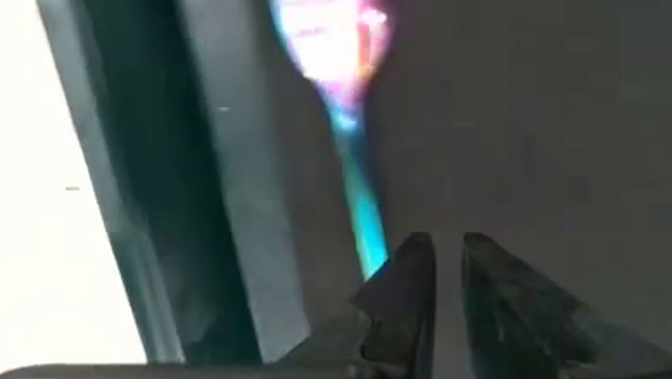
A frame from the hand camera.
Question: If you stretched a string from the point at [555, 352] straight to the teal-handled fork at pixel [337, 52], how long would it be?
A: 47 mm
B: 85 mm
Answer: B

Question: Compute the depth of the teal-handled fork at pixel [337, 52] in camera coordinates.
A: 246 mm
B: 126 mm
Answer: B

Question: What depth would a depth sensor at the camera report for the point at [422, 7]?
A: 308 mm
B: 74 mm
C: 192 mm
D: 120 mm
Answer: D

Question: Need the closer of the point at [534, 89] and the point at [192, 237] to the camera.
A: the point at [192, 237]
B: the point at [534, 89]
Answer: B

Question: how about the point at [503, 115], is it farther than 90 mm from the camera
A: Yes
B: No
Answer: A

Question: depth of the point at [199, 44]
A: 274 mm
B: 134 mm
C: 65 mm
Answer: B

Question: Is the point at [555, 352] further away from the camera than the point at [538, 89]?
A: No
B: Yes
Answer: A

